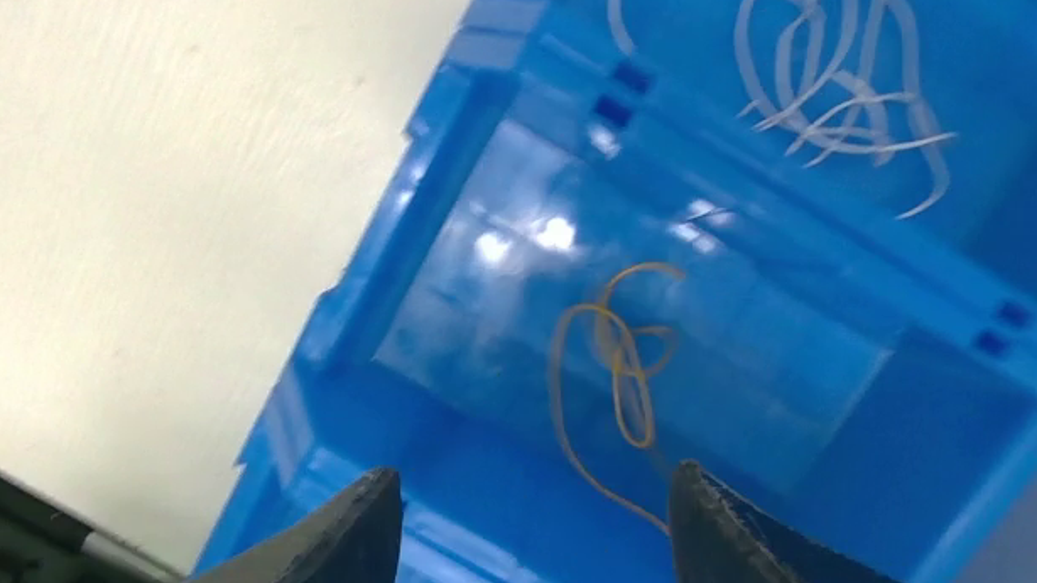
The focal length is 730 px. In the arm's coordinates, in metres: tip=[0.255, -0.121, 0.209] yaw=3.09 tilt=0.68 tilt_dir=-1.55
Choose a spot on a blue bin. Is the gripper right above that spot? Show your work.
Blue bin: at (379, 272)
Where the gripper would land: (552, 343)
Offset right in the picture ≈ -0.069 m
Offset up in the picture ≈ 0.034 m
Picture right, in the arm's axes = (cos(yaw), sin(yaw)) = (cos(3.09), sin(3.09)) = (-0.999, 0.052)
Picture up, in the arm's axes = (-sin(yaw), cos(yaw)) = (-0.052, -0.999)
Move = offset right × picture right + offset up × picture up = -0.069 × (-0.999, 0.052) + 0.034 × (-0.052, -0.999) = (0.067, -0.038) m
New position = tip + move = (0.255, -0.121) + (0.067, -0.038) = (0.322, -0.159) m
Distance to move = √(0.067² + (-0.038)²) = 0.077 m
Lined up (within 0.02 m)? 0.077 ≥ 0.02, so no
